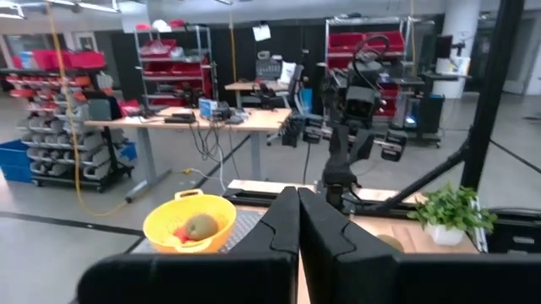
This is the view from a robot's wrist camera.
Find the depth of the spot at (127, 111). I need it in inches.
Around 98.6 in.
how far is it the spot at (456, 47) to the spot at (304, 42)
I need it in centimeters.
That's roughly 219.3 cm.
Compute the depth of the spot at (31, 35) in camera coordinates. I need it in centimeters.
Roughly 482.3 cm from the viewpoint.
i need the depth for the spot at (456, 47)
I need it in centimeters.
363.9 cm.
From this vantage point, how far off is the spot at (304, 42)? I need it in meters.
The spot at (304, 42) sits about 4.589 m away.
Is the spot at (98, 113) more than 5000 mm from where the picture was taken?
Nope.
